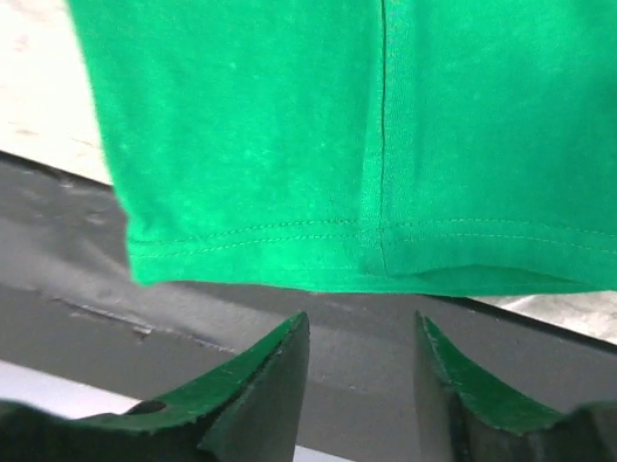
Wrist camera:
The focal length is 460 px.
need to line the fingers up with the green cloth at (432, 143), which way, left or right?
right
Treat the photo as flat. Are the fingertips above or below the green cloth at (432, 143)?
below
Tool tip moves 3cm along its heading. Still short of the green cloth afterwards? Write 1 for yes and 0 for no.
1
